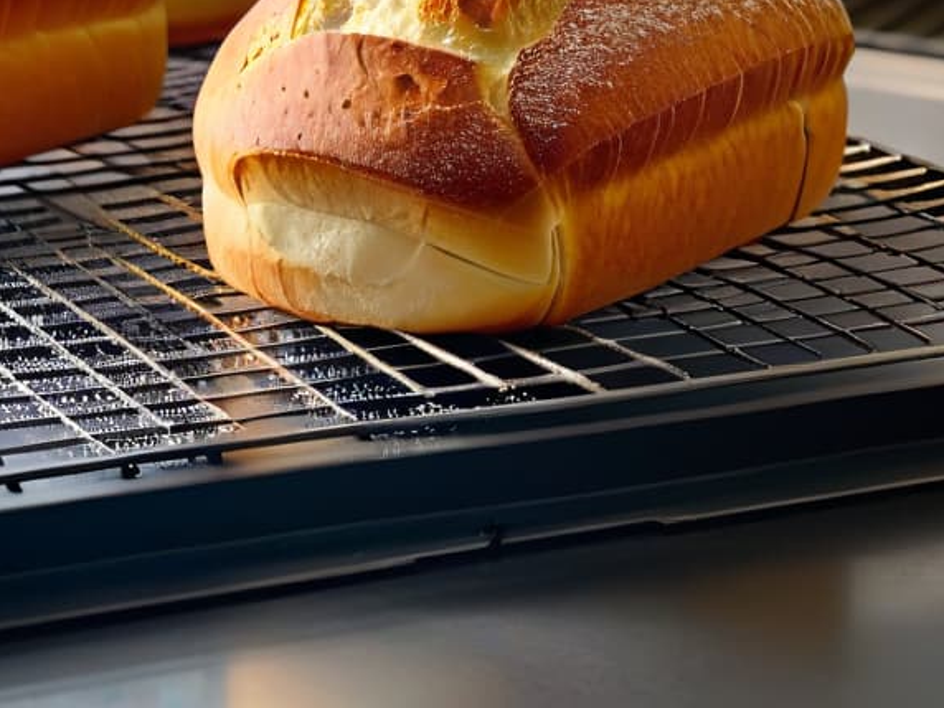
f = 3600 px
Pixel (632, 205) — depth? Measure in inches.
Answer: Estimated at 42.4 in.
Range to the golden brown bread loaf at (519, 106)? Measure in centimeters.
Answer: Approximately 105.4 cm.
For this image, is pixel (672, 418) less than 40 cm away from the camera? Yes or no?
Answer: No.
